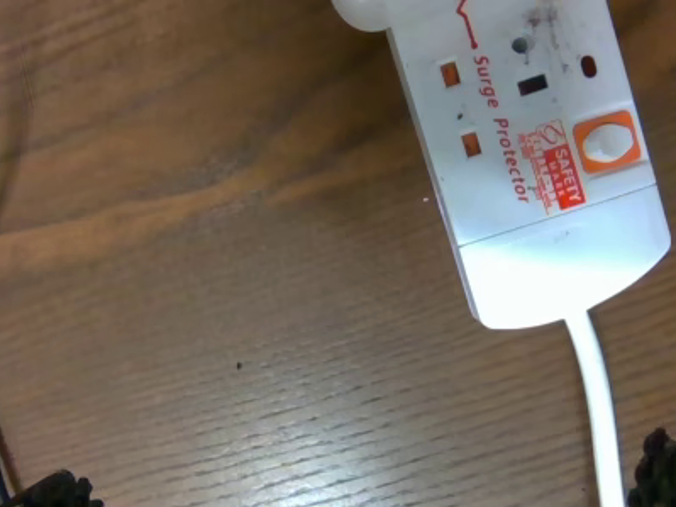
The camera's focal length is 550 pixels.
which direction should the robot hand go, and how much, to face the white adapter at (512, 75) straight on Aiming the tool tip at the white adapter at (512, 75) without moving forward requires 51mm to the right and 65mm up.
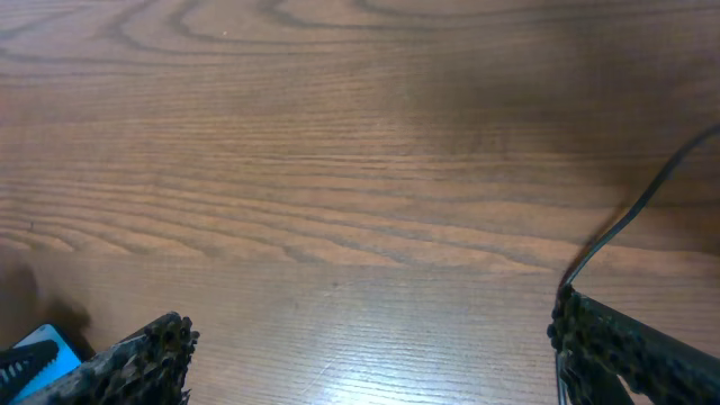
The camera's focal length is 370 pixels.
which direction should the robot hand go, and how much, to face the phone straight on Aiming the tool tip at the phone without moving forward requires 307mm to the left and 193mm down.
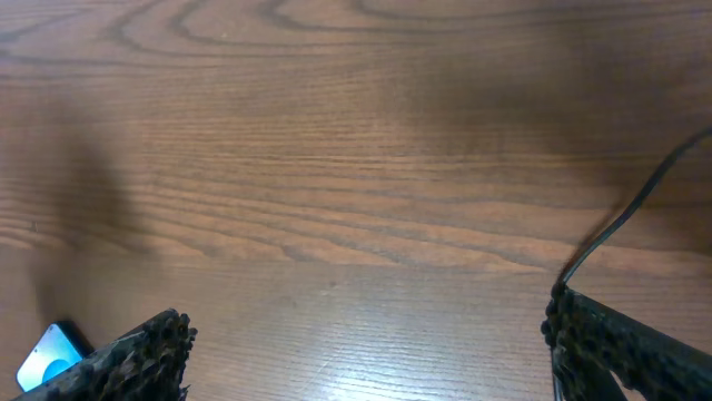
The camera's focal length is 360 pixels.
which direction should the robot hand go, and how much, to face the phone straight on Aiming the tool tip at the phone without moving forward requires 283mm to the left and 206mm down.
